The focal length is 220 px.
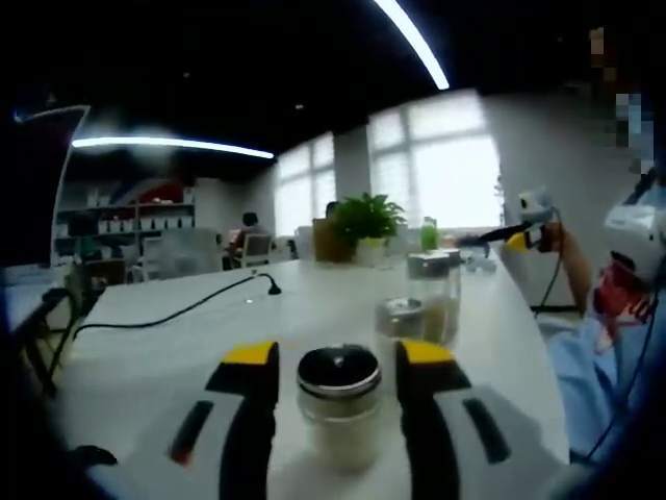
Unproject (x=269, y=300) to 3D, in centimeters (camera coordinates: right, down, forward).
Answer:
(-17.6, 13.2, 51.3)

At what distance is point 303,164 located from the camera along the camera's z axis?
12.463 feet

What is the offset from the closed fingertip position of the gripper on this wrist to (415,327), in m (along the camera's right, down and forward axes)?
(0.068, 0.018, 0.045)

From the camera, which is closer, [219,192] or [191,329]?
[191,329]

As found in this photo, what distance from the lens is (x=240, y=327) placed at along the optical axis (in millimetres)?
338

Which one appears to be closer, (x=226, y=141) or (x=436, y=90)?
(x=436, y=90)

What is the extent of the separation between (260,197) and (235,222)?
3.091 ft

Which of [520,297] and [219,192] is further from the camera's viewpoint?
[219,192]

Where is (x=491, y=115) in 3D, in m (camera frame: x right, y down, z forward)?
(1.826, -1.584, 1.766)

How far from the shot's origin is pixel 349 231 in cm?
110.6

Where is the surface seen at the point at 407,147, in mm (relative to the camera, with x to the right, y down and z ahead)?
(888, -1304, 2535)

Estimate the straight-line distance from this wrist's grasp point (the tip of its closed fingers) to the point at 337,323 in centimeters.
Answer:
25.1

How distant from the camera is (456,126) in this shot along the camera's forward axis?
6.834ft

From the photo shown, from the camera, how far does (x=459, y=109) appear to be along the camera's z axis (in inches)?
79.13

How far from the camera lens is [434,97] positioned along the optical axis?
2.165m

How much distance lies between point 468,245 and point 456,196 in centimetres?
163.1

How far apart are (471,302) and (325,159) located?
3.501m

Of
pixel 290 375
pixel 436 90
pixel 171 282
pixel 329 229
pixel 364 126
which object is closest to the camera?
pixel 290 375

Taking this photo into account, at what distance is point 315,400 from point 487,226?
2.574 meters

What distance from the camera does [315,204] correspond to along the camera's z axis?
3671 millimetres

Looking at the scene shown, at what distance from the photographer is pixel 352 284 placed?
0.657 meters

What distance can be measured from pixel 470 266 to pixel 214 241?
1.488 metres

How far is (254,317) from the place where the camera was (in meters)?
0.394

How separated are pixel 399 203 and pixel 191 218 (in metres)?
4.256

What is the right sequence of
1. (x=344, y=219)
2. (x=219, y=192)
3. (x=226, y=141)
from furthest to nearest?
(x=219, y=192) → (x=226, y=141) → (x=344, y=219)

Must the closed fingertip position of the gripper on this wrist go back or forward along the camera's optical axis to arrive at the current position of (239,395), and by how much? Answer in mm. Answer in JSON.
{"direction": "back", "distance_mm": 68}

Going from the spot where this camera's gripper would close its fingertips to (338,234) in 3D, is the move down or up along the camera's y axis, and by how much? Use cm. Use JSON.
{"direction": "up", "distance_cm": 11.6}
